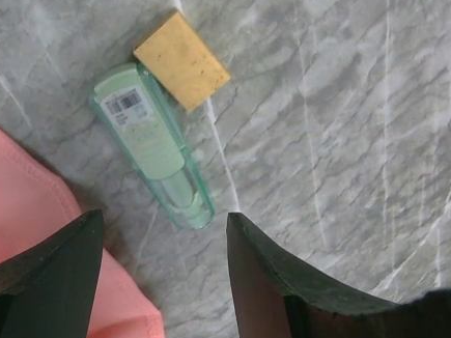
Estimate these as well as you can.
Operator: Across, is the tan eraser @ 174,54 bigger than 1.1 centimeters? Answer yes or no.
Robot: Yes
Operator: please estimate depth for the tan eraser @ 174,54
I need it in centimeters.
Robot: 15.0 centimeters
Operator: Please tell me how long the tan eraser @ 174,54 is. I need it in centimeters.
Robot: 3.1 centimeters
